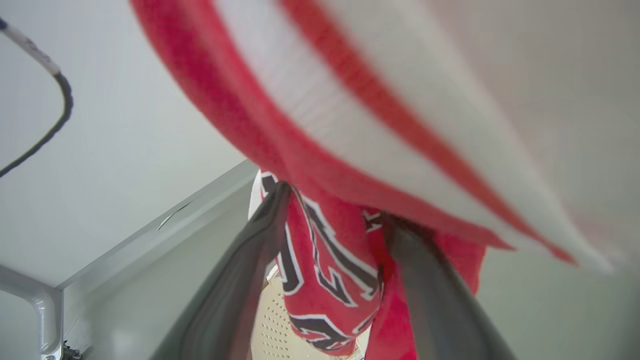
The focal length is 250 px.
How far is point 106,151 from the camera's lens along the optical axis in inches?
20.30

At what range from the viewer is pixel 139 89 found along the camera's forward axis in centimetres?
47.8

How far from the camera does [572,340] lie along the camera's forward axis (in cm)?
37.7

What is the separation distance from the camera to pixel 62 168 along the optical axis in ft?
1.615

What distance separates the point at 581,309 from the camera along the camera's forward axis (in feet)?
1.318

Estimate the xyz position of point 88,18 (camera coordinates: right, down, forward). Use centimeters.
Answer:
(-38.5, -27.1, 39.5)

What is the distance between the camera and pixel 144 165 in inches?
22.36

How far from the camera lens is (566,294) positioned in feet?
1.380

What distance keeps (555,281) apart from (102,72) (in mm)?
904

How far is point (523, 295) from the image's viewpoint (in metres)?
0.420

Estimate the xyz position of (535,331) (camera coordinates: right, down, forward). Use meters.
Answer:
(0.368, 0.256, 0.397)

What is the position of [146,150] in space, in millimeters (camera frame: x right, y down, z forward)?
(-385, -65, 551)

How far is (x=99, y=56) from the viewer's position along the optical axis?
429 mm
